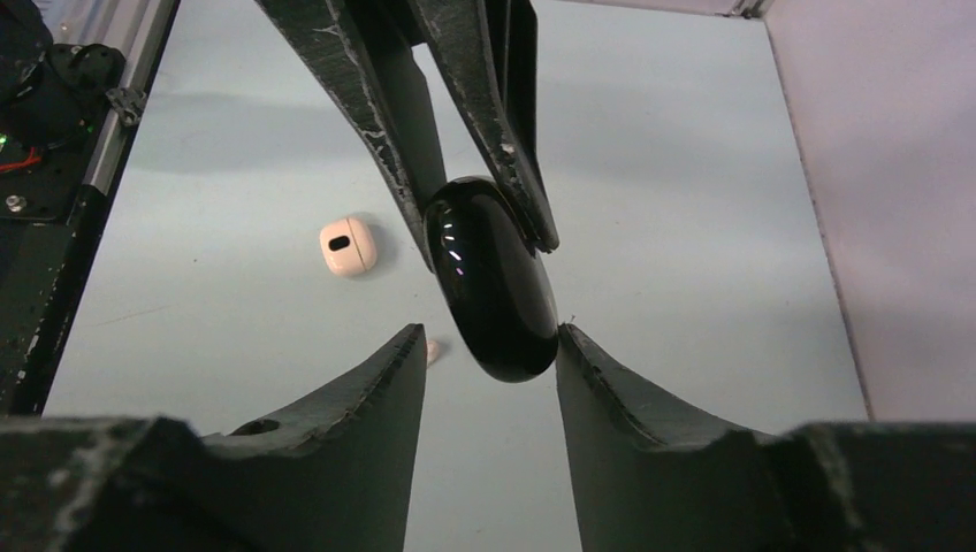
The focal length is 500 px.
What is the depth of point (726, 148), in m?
0.55
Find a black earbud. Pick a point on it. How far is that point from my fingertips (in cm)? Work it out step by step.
Where the fingertips would meet: at (490, 335), depth ~ 14.9 cm
Black earbud: at (489, 270), depth ~ 11.4 cm
Ahead = object depth - fingertip depth = 11.4 - 14.9 = -3.5 cm
Right of the fingertips ~ 0.0 cm
Down from the fingertips ~ -1.9 cm
Total distance = sqrt(ahead**2 + right**2 + down**2) = sqrt((-3.5)**2 + 0.0**2 + (-1.9)**2) = 4.0 cm
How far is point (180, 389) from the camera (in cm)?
39.9
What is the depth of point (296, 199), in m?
0.47
